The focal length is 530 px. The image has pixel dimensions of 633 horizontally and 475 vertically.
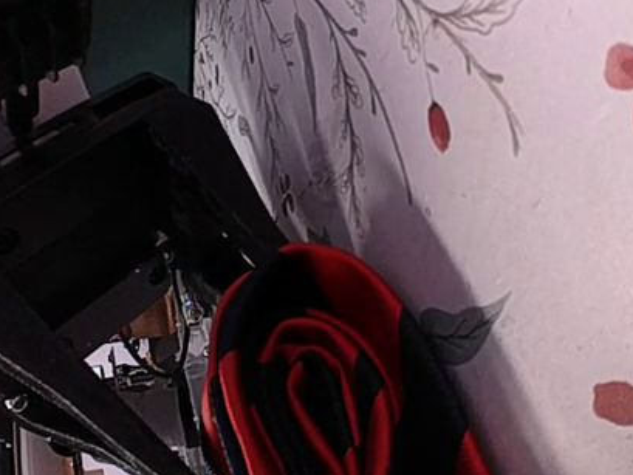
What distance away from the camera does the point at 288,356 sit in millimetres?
95

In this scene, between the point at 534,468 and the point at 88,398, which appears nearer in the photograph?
the point at 534,468

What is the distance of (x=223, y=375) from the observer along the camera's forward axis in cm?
8.6

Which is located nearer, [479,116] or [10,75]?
[479,116]

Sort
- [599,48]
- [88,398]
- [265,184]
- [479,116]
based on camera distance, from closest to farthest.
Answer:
[599,48], [479,116], [88,398], [265,184]

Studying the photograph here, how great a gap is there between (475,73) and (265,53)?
0.117 metres

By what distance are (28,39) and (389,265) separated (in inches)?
3.52

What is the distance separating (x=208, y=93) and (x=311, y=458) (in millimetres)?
254

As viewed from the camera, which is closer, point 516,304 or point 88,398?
point 516,304

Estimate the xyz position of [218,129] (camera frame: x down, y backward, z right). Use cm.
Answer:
(-2.9, -14.0, -2.6)

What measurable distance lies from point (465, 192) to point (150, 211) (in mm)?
109

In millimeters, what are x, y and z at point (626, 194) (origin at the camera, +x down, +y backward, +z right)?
(-4, -49, 32)

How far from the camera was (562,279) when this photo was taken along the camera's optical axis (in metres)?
0.059

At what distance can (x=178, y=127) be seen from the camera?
0.136m

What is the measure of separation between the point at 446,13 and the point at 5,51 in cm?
8.7

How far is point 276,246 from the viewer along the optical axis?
0.123m

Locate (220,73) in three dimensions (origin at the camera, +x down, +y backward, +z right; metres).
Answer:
(-0.083, -0.257, -0.049)

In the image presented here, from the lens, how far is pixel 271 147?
0.580 ft

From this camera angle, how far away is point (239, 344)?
0.090m

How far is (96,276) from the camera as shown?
15.2 cm

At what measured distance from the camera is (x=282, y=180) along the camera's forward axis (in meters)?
0.171

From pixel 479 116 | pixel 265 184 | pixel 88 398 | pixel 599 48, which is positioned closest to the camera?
pixel 599 48

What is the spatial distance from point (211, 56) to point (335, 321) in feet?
0.740
